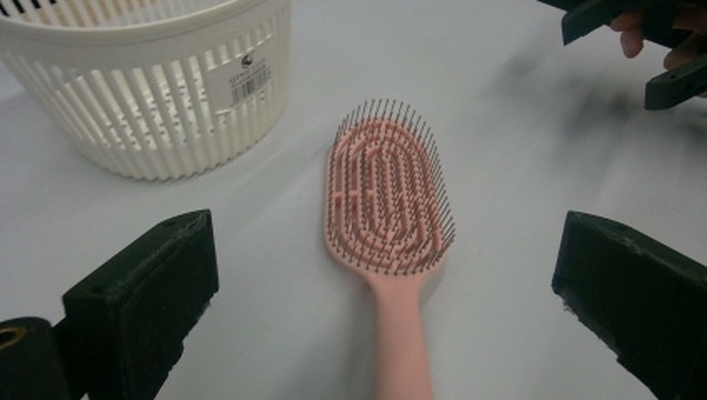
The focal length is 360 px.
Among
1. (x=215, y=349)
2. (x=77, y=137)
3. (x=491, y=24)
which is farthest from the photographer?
(x=491, y=24)

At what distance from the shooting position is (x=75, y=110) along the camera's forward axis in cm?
17.4

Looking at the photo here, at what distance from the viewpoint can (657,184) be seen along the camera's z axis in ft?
0.911

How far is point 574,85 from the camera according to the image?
0.347 metres

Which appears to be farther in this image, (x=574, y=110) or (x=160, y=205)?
(x=574, y=110)

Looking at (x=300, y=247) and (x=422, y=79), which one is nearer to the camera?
(x=300, y=247)

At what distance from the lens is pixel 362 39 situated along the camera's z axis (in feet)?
1.169

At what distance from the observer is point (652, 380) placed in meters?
0.069

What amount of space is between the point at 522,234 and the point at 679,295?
0.588 ft

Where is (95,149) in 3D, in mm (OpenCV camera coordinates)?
(-143, -28, 199)

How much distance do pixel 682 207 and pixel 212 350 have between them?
33.2cm

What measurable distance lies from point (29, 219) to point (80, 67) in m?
0.103

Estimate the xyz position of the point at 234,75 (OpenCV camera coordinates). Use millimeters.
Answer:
(-63, -66, 191)

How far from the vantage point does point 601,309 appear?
0.256 ft

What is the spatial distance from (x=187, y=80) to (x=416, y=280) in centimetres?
14.8

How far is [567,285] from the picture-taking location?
86mm

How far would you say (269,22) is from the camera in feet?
0.639

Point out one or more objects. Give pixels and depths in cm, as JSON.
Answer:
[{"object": "basket", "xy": [150, 82], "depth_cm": 16.4}, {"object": "hairbrush", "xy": [387, 207], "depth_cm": 21.6}]
